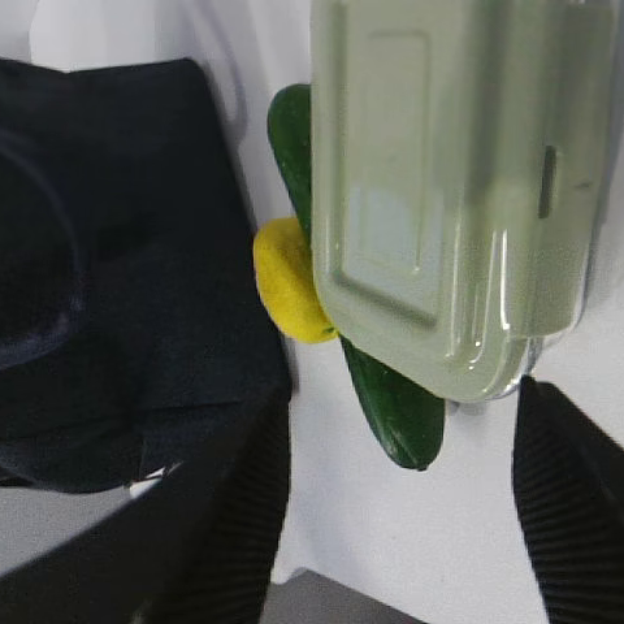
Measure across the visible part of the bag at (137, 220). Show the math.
Real span: about 24.6 cm
Edges: (137, 66), (137, 479)
Apparent span = 479 - 66 = 413 px
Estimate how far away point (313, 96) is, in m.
0.22
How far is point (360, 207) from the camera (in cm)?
21.0
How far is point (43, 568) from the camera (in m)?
0.06
